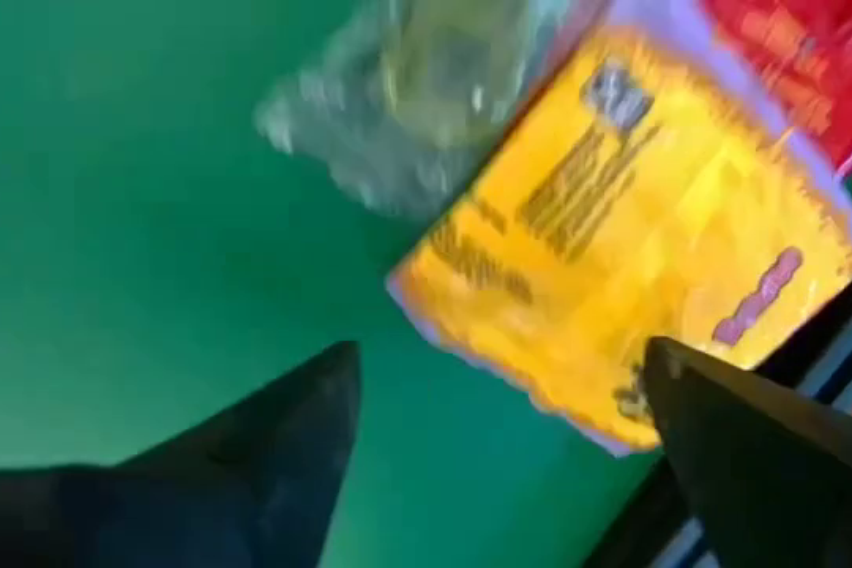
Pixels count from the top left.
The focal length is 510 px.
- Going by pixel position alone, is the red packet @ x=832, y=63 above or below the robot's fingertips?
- above
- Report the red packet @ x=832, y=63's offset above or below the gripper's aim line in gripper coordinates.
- up 0.061 m
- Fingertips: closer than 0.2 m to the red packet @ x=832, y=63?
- yes
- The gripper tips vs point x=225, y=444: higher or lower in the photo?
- higher
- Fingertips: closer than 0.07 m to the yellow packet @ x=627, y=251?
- yes
